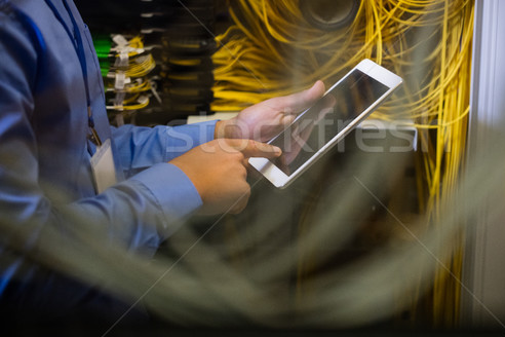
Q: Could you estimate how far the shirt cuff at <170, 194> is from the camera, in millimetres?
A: Approximately 917 millimetres
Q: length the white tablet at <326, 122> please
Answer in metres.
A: Approximately 0.197 metres
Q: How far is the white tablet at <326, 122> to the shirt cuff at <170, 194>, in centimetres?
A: Approximately 20.6 centimetres
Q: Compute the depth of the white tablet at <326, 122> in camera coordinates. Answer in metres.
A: Approximately 0.933 metres
